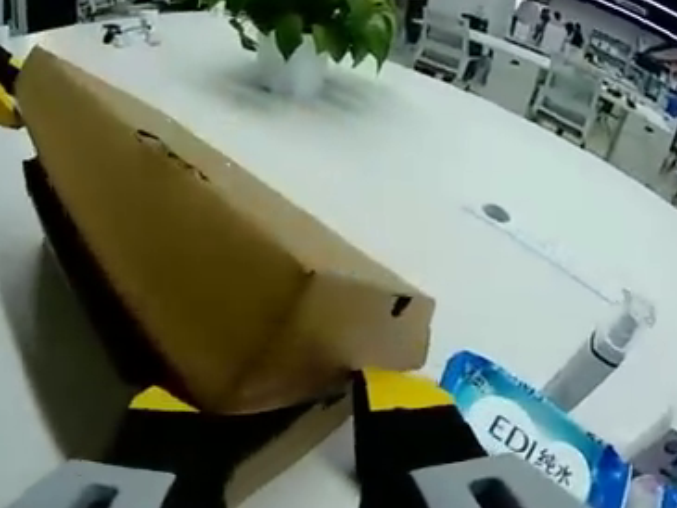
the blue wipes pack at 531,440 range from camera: 21 cm
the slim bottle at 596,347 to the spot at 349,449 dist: 17 cm
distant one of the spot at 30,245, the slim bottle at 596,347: the spot at 30,245
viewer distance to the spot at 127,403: 21 cm
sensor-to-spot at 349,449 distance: 23 cm
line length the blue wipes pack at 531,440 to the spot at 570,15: 633 cm
